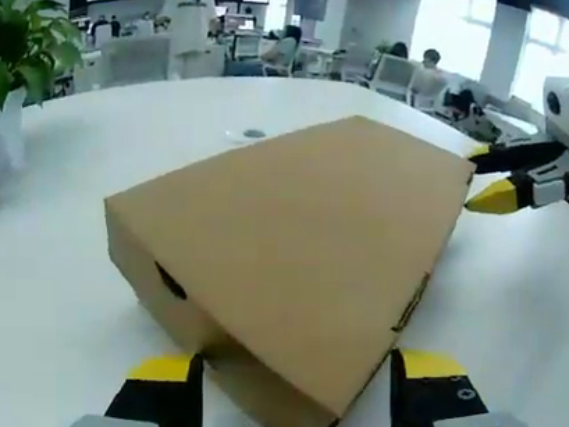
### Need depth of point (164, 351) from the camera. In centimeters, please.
Roughly 16.6 cm.

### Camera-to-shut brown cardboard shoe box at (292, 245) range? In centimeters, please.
Roughly 12.6 cm.

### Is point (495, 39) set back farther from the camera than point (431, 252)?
Yes.

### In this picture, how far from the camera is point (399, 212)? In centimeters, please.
Roughly 15.9 cm.

